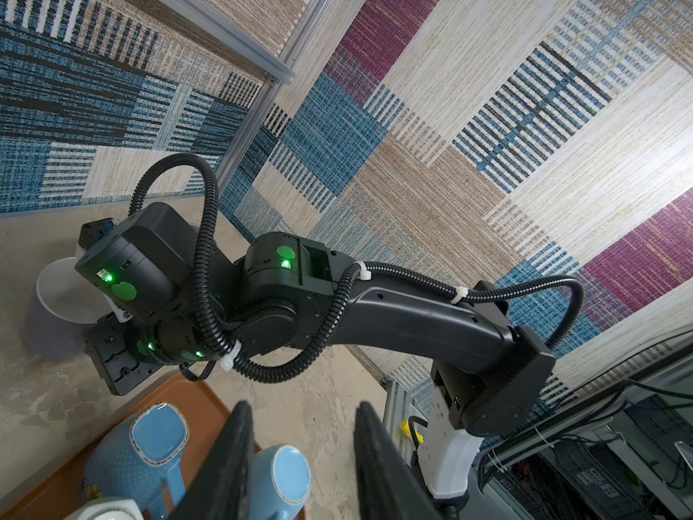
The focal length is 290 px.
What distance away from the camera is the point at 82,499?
0.854ft

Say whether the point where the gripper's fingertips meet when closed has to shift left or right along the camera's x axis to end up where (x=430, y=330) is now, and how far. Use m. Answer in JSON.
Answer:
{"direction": "right", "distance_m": 0.082}

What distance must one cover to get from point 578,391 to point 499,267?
31.5 cm

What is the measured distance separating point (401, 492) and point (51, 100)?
0.58 meters

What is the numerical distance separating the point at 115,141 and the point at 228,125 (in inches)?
11.08

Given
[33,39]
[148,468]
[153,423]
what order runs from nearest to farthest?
[148,468]
[153,423]
[33,39]

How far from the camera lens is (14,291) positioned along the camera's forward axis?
33.2 cm

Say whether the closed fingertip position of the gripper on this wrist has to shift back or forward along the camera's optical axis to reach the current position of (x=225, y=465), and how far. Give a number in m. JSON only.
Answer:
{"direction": "back", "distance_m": 0.028}

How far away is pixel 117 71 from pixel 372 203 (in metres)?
0.55

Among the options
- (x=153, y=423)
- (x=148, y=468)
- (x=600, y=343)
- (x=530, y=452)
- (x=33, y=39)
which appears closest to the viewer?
(x=148, y=468)

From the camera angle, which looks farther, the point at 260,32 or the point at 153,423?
the point at 260,32

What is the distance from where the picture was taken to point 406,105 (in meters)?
0.66

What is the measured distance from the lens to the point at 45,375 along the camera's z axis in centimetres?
30.7

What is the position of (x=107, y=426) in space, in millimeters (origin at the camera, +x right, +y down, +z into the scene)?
(-284, 185, 320)

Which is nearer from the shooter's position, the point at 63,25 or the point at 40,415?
the point at 40,415

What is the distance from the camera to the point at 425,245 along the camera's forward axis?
0.73m

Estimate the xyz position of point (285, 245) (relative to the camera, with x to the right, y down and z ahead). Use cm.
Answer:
(-5.2, -1.2, 23.6)

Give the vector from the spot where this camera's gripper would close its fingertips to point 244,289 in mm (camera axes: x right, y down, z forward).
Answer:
(-63, -29, 110)

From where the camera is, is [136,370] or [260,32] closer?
[136,370]

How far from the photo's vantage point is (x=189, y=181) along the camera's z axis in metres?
0.73

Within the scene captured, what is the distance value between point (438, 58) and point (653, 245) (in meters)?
0.54

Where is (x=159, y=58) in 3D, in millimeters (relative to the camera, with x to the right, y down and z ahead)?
(-315, -318, 447)

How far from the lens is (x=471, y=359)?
286mm

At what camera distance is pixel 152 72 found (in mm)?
454

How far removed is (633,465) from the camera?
0.73 m

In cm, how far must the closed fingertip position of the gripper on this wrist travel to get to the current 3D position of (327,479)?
49.3

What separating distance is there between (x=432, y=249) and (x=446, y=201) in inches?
4.35
